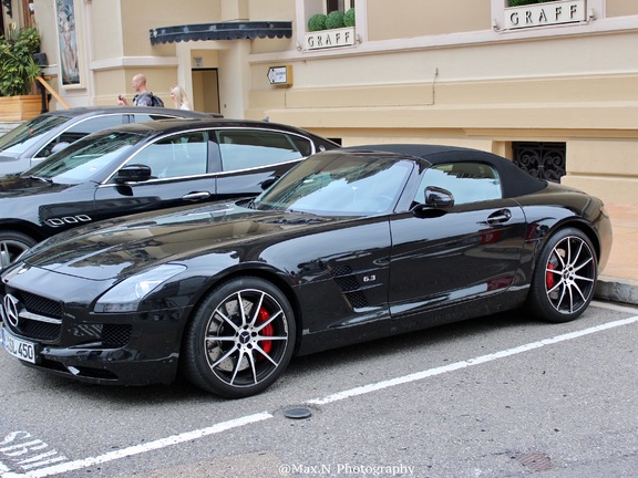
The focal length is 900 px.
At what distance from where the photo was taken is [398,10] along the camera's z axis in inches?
554

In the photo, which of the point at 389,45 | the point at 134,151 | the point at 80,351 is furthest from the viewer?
the point at 389,45

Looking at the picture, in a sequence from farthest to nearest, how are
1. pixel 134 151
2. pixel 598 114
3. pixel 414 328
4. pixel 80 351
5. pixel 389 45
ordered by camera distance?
pixel 389 45 > pixel 598 114 > pixel 134 151 > pixel 414 328 > pixel 80 351

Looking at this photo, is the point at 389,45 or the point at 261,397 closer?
the point at 261,397

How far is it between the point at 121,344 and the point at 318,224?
156 cm

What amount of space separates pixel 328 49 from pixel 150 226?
32.5ft

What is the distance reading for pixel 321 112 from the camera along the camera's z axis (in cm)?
1545

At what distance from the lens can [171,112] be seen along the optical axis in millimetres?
10565

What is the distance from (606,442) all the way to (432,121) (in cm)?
950

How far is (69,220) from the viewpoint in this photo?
7.58m

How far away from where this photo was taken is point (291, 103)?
16188 mm

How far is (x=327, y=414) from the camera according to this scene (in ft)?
16.4

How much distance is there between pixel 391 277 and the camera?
19.2 ft

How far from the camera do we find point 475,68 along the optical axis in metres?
13.0

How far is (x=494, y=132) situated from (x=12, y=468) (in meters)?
9.78

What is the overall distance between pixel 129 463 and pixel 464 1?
1028 centimetres

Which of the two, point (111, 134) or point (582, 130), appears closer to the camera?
point (111, 134)

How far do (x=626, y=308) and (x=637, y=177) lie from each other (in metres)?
4.42

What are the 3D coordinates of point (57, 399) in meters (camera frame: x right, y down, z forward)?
(-1.54, 0.95, 5.27)

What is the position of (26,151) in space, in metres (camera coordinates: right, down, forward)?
(-3.32, -1.00, 10.14)

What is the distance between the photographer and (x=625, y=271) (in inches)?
315

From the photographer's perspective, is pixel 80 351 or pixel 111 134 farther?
pixel 111 134

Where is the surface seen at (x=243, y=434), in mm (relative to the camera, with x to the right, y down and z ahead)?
(-399, 1028, 4711)
